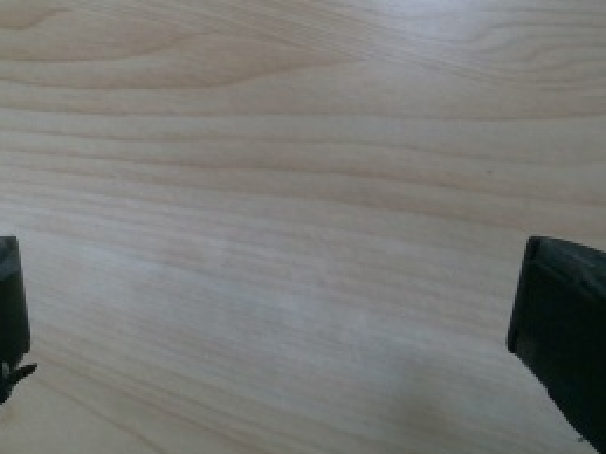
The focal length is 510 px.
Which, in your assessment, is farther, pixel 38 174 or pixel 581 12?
pixel 581 12

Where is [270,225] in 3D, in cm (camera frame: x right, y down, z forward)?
(-0.9, 0.0, 14.1)

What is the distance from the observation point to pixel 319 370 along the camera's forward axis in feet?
0.41

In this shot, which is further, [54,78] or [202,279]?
[54,78]

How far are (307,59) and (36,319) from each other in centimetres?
11.5

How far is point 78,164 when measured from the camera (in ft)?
0.48

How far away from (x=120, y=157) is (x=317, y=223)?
0.06 m

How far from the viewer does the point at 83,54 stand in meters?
0.16

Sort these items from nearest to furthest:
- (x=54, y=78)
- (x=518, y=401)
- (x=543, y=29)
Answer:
1. (x=518, y=401)
2. (x=54, y=78)
3. (x=543, y=29)

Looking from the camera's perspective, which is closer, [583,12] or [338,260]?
[338,260]

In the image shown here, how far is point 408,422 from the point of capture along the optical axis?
0.400 ft

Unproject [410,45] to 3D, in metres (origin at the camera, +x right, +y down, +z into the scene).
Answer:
(0.034, -0.060, 0.174)

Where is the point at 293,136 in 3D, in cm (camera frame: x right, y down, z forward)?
(-0.3, -2.7, 15.5)

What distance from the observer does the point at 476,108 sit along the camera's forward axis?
0.16 metres

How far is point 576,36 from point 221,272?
14.0 centimetres

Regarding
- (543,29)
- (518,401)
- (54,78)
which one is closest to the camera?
(518,401)

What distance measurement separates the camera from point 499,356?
13.1cm

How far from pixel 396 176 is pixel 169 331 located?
7.7cm

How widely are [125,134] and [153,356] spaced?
0.07 meters

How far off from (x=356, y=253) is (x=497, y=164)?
50mm

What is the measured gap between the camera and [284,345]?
127mm

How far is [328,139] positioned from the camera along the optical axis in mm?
155

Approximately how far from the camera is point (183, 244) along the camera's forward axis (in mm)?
137
